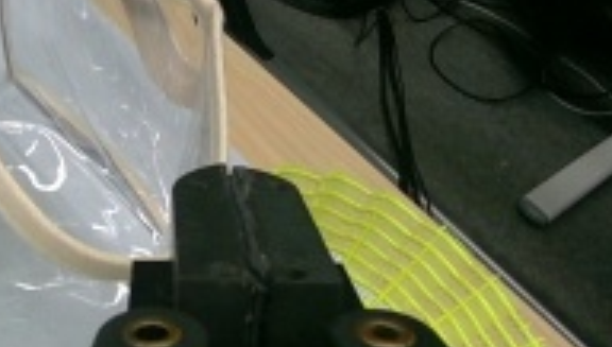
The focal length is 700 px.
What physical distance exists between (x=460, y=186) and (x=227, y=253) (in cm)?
140.7

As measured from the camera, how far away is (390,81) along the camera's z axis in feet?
5.304

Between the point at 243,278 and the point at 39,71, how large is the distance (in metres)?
0.431

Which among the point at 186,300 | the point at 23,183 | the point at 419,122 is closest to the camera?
the point at 186,300

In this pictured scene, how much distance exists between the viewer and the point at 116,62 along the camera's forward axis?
49.1cm

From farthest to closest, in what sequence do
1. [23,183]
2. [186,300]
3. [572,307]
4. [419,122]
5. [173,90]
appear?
[419,122]
[572,307]
[23,183]
[173,90]
[186,300]

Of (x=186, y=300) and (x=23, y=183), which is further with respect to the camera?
(x=23, y=183)

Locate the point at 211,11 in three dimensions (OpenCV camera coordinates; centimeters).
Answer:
(-3.3, -5.6, 23.8)

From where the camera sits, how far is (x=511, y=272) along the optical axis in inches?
53.42

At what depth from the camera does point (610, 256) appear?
145.3cm

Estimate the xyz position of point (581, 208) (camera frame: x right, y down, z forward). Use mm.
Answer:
(539, 71, 1518)

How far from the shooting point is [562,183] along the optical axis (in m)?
1.506

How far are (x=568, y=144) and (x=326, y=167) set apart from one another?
124.5 cm

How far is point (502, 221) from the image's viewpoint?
143.4 cm

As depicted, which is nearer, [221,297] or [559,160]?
[221,297]

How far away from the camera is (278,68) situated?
1.552m

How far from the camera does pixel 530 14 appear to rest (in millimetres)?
1814

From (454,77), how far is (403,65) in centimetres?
12.1

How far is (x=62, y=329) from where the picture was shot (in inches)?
14.07

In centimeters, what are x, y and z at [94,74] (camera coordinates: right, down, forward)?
(-15.1, -7.1, 47.9)

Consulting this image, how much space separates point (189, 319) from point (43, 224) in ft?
0.361

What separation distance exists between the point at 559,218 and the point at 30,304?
1287 mm
